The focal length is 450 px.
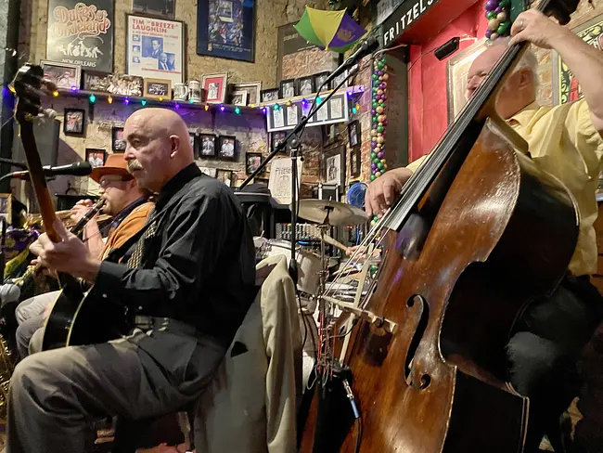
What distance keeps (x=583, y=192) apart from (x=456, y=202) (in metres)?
0.45

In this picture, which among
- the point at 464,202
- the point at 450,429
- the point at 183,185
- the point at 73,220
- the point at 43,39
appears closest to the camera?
the point at 450,429

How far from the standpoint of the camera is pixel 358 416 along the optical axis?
1056 mm

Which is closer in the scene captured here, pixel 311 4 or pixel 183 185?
pixel 183 185

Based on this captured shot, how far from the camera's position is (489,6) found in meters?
2.73

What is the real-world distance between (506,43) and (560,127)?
333mm

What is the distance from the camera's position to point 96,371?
3.82ft

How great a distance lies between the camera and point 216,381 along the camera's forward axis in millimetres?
1311

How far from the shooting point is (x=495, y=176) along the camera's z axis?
992 millimetres

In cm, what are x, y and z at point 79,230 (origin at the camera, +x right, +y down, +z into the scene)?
(-118, 2, 237)

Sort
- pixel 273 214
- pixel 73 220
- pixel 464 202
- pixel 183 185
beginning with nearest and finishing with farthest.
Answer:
pixel 464 202 < pixel 183 185 < pixel 73 220 < pixel 273 214

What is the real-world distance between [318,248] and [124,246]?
2861mm

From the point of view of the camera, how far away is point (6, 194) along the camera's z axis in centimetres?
418

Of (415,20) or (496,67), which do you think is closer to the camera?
(496,67)

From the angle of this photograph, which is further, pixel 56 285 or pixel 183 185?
pixel 56 285

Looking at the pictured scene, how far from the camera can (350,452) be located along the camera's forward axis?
3.47 feet

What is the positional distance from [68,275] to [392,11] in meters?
3.69

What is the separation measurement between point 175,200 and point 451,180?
32.2 inches

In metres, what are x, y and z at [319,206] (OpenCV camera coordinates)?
(0.11, -0.12, 2.69)

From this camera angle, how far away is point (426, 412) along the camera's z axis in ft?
2.80

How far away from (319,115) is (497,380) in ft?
13.4

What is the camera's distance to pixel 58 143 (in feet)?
16.0

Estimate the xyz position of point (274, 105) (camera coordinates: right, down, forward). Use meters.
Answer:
(-0.32, -1.41, 5.21)
